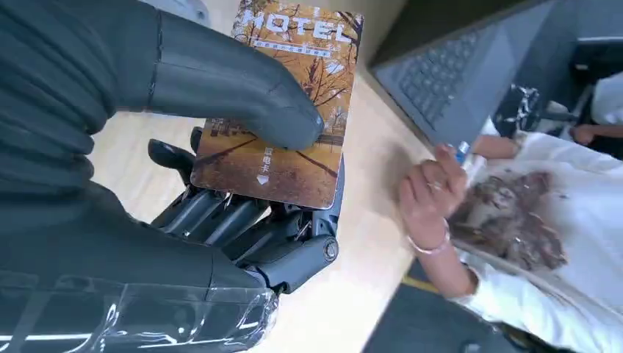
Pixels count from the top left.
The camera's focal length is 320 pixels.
Between the spot at pixel x=519, y=258 and the spot at pixel x=418, y=239, which is at greater depth?

the spot at pixel x=519, y=258

Between the spot at pixel x=487, y=179 and the spot at pixel x=315, y=286, which is at greater depth?

the spot at pixel x=487, y=179

Between the spot at pixel x=432, y=259 and the spot at pixel x=297, y=313, which is at greater depth?

the spot at pixel x=432, y=259

Using depth, how far is the spot at pixel x=297, y=313 from the spot at pixel x=315, y=286 (metres)?

0.041 meters

Measure the straight-line distance from the spot at pixel x=487, y=179 to the spot at pixel x=444, y=139. Measure in metres.

0.415 meters

Find the distance between the spot at pixel x=444, y=139 and the camera. Measure in metres.

0.452 meters

I'm wondering how far the spot at pixel x=432, y=259 is from the spot at pixel x=519, y=258. Measure in metres.

0.287 meters

